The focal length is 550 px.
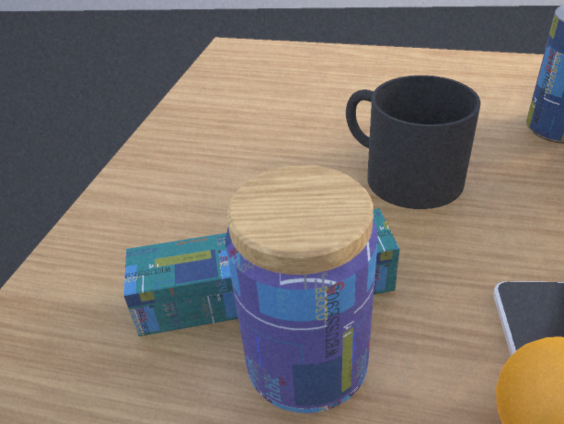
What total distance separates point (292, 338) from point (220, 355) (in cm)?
10.7

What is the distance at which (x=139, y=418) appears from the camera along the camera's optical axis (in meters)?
0.34

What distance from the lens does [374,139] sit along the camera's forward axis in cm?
47.8

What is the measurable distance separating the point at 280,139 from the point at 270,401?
1.046 ft

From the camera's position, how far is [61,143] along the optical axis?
7.737 ft

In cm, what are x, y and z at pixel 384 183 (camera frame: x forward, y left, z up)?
(48.7, -9.1, 2.5)

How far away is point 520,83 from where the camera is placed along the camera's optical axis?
656mm

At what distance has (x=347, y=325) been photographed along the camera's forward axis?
28.8 centimetres

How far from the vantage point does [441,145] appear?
0.44 meters

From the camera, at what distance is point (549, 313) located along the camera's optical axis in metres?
0.38

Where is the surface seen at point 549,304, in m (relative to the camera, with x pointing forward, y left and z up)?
(0.381, -0.190, -0.066)

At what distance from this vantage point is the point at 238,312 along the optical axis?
0.31m

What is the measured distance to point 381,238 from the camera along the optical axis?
39.2 cm

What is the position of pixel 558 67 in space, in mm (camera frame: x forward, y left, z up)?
(512, -259, 135)

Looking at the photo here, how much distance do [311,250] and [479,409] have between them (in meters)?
0.17

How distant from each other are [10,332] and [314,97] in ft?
1.36
